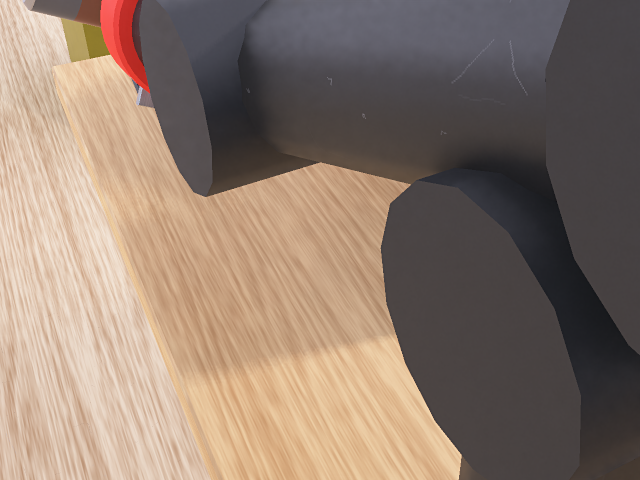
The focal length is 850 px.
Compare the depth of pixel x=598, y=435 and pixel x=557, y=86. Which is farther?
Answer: Pixel x=598, y=435
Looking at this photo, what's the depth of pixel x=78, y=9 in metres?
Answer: ~0.570 meters
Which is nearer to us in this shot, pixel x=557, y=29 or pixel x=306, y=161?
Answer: Pixel x=557, y=29
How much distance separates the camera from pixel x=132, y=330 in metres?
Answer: ~1.646 meters
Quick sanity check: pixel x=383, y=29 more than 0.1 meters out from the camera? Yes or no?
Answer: Yes
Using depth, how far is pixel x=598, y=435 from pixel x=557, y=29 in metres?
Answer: ~0.082 meters
